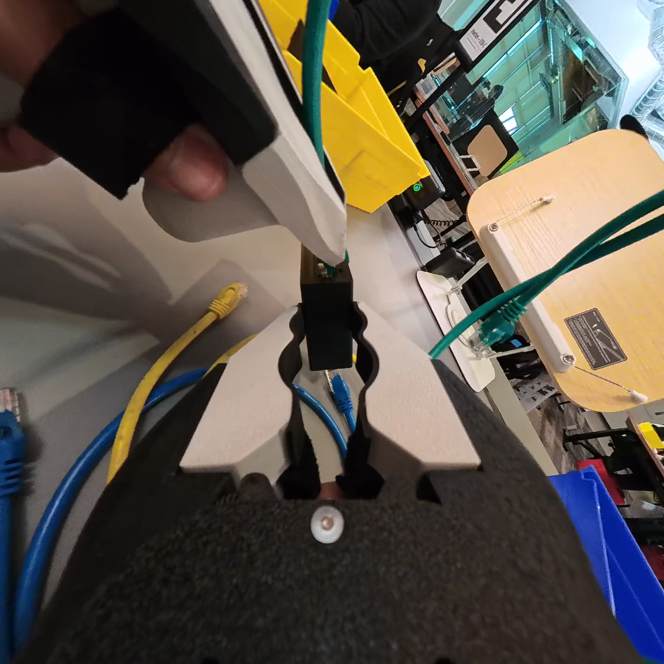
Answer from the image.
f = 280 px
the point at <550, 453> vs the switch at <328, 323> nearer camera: The switch at <328, 323>.
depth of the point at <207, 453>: 65 mm.
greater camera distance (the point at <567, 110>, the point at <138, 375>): The point at <567, 110>.
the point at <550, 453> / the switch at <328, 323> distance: 3839 mm.
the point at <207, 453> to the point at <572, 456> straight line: 4790 mm.
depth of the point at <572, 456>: 3463 mm.
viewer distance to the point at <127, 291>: 156 mm.
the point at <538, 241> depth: 379 mm.
